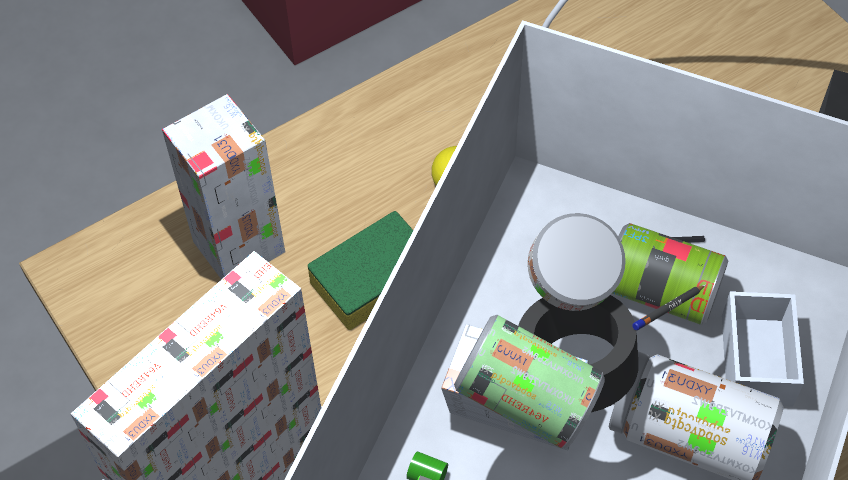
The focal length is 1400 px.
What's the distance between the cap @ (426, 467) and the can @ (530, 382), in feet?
0.7
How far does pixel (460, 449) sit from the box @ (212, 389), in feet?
1.2
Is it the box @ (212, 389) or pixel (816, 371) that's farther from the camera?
pixel (816, 371)
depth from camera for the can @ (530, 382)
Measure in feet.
3.8
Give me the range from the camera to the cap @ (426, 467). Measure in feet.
4.3
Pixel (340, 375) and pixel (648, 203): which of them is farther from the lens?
pixel (648, 203)
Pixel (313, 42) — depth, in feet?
8.5
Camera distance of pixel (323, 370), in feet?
4.6
